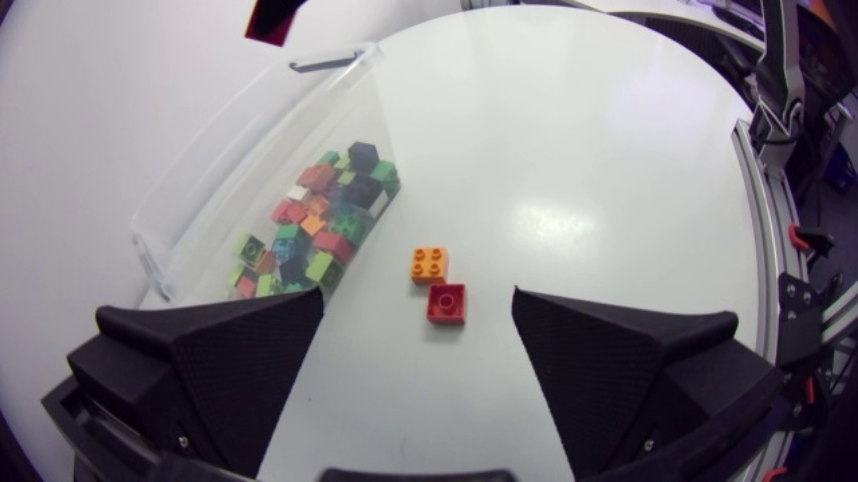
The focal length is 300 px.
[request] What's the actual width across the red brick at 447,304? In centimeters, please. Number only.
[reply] 3
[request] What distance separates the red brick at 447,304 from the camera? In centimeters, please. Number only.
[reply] 26
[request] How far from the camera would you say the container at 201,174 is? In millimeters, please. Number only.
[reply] 286
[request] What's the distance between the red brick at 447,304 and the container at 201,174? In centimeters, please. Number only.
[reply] 30
